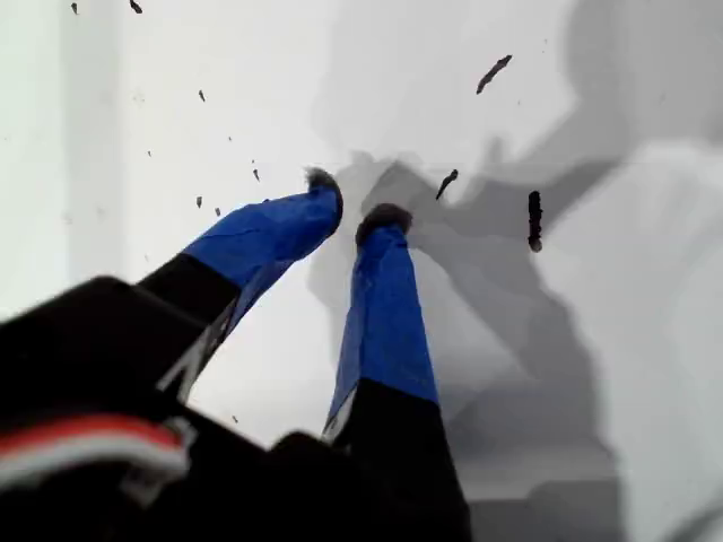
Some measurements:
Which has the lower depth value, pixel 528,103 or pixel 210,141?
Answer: Pixel 528,103.
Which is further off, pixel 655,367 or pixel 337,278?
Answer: Pixel 337,278.
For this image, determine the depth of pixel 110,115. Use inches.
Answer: 9.5 inches.
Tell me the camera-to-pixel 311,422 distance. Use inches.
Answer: 9.5 inches.
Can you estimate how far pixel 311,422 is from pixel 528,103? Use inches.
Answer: 6.1 inches.
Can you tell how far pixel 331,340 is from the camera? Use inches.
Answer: 8.8 inches.
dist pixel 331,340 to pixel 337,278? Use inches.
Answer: 1.1 inches.
